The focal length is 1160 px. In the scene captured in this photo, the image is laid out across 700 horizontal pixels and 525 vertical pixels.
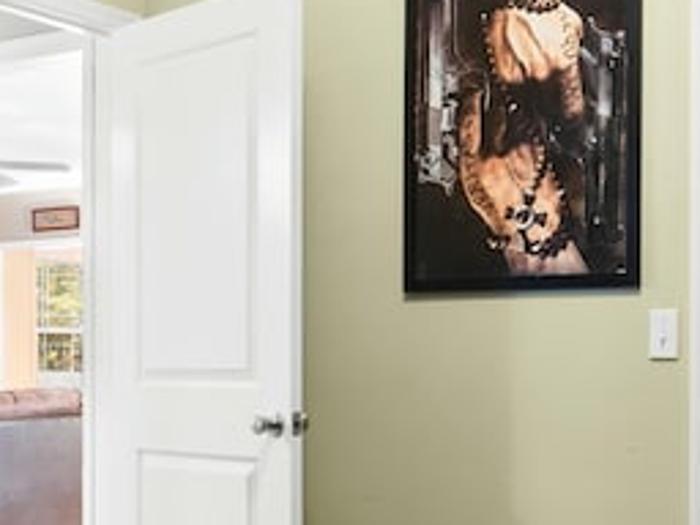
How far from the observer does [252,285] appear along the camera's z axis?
3.00 meters

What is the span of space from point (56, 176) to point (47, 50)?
250 inches

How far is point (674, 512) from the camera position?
257 cm

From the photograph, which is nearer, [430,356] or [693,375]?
[693,375]

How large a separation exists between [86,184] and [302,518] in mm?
1290

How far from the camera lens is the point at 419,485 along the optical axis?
118 inches

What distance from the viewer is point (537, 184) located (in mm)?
2831

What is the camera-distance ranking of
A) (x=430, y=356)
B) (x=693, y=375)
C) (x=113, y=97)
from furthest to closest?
(x=113, y=97) → (x=430, y=356) → (x=693, y=375)

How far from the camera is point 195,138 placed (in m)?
3.22

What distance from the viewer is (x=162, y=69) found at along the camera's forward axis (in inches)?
132

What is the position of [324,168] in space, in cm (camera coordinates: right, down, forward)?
(-6, -26, 326)

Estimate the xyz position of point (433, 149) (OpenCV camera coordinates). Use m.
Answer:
(0.22, -0.29, 3.03)

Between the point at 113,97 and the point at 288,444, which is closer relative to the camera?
the point at 288,444

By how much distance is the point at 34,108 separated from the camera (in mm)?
7868

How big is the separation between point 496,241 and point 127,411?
1.21m

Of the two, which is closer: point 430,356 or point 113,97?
point 430,356

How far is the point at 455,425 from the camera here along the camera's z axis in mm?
2952

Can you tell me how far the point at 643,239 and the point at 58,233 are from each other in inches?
364

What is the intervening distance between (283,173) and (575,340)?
83 centimetres

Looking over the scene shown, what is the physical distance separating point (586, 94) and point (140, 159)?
4.32ft

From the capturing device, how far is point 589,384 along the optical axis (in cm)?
272

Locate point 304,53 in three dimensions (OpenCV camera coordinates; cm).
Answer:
(-12, -58, 331)

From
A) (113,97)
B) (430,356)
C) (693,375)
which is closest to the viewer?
(693,375)
